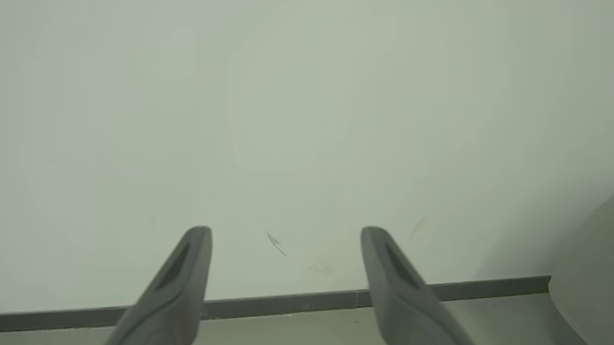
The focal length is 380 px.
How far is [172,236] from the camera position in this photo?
0.608 metres

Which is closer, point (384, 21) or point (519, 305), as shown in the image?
point (384, 21)

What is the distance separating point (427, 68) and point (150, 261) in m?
0.531

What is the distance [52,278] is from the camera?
0.618 m

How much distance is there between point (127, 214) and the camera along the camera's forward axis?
580 mm

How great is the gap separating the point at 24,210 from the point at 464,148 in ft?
2.262

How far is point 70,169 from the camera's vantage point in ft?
1.759

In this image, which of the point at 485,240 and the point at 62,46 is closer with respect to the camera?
the point at 62,46

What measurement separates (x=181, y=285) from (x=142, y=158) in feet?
1.673

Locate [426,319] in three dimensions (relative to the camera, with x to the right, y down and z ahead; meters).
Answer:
(0.023, 0.029, 0.074)

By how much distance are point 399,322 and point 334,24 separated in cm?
47.0

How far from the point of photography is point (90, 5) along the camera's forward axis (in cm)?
44.8

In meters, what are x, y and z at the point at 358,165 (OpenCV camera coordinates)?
(0.081, -0.010, 0.591)

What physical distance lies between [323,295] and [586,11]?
1.979 feet

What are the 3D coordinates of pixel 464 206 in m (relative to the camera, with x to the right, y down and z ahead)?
(0.270, 0.061, 0.652)

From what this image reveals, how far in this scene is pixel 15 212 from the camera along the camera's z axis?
555mm

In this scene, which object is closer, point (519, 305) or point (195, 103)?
point (195, 103)

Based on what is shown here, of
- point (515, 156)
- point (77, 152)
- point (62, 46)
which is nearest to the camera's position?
point (62, 46)

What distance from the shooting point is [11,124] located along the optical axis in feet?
1.630

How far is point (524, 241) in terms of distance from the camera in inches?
27.74

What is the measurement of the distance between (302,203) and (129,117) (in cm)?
28.6

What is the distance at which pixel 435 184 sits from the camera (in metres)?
0.624

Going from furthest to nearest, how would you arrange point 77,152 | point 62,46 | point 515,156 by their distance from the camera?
point 515,156
point 77,152
point 62,46
